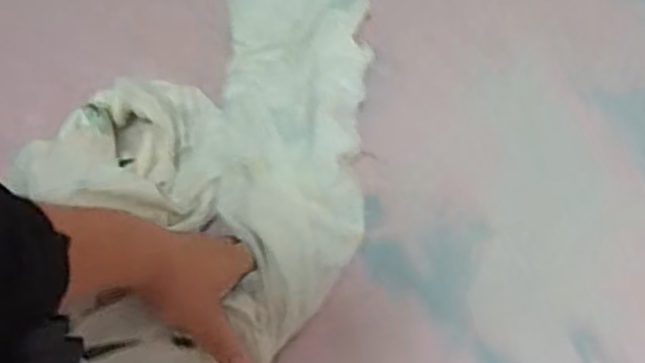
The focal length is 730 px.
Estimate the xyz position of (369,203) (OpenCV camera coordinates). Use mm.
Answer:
(42, 19, 640)

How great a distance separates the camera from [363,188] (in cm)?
64.7

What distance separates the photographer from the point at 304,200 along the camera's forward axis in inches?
23.79

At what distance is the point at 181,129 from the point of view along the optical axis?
651mm

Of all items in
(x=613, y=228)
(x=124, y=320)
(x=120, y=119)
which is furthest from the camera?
(x=120, y=119)

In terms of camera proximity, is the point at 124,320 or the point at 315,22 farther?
the point at 315,22

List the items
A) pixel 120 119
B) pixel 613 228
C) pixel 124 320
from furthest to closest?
pixel 120 119, pixel 613 228, pixel 124 320

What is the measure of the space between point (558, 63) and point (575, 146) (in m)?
0.085

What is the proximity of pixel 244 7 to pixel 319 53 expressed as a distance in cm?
9.7

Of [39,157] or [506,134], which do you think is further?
[506,134]

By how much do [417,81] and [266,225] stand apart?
0.684 feet

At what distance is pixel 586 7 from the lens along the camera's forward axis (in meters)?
0.682

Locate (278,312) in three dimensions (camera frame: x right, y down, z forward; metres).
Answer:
(-0.033, 0.101, 0.580)

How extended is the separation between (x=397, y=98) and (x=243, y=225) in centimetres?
19.4

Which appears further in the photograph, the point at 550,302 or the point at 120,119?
the point at 120,119

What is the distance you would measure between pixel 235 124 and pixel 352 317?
0.651 feet

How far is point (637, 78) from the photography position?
653 mm

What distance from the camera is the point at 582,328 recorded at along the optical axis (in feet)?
1.913

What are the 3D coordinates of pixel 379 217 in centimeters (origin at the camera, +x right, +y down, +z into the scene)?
(5.0, 3.0, 63.1)

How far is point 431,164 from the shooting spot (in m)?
0.649

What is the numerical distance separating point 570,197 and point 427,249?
13.6 cm

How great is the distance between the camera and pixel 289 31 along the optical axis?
0.693 m

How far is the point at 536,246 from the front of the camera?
612mm
